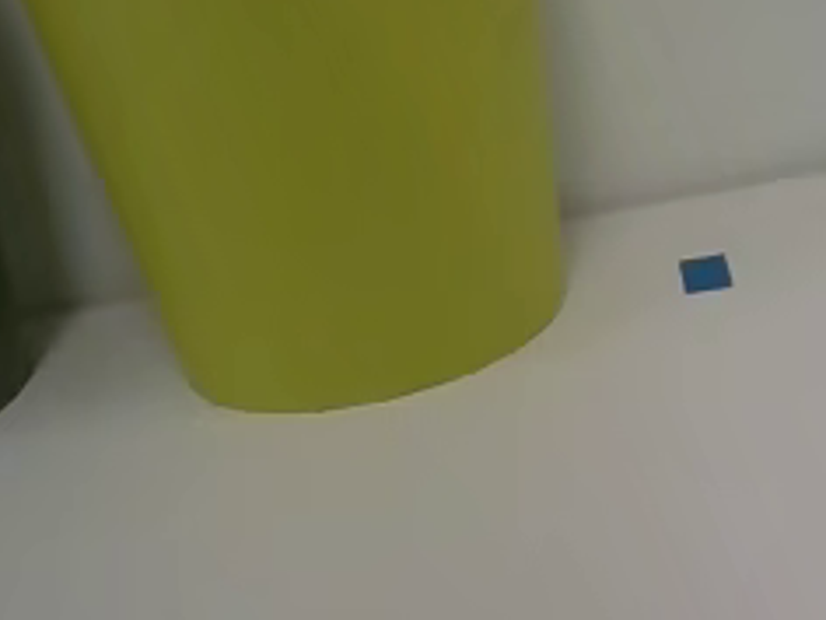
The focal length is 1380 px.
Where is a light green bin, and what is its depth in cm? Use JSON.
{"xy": [292, 8], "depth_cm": 43.2}
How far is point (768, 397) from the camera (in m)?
0.447
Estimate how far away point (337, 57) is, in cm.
44.4
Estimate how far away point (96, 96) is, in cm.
46.2
